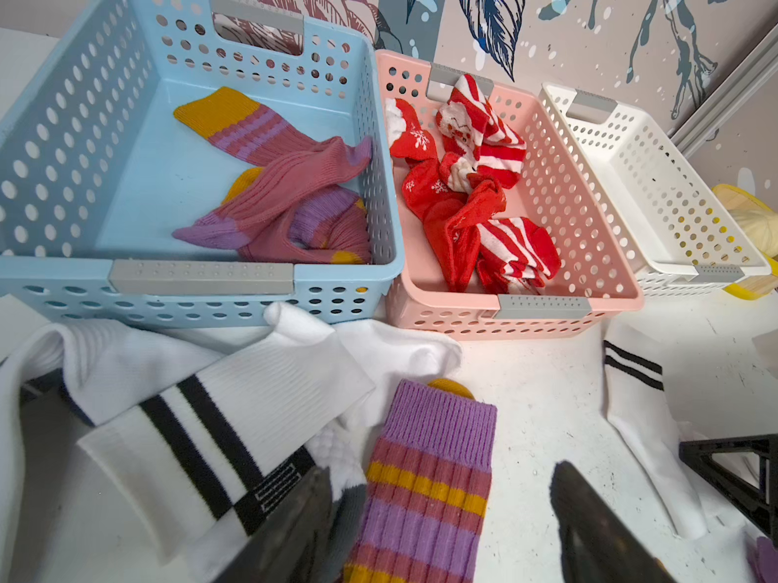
The distance from the gripper fingertips to the blue basket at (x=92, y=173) is what in cm? Leave out the unit.
Answer:
31
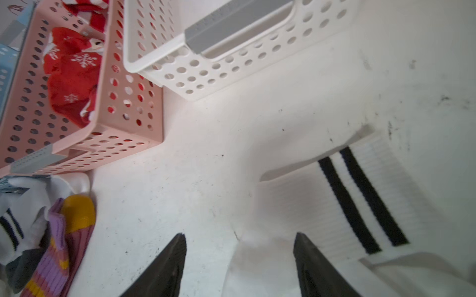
The distance from the gripper fingertips to the pink basket at (x=129, y=133) is what in cm? Leave out the unit.
Answer:
15
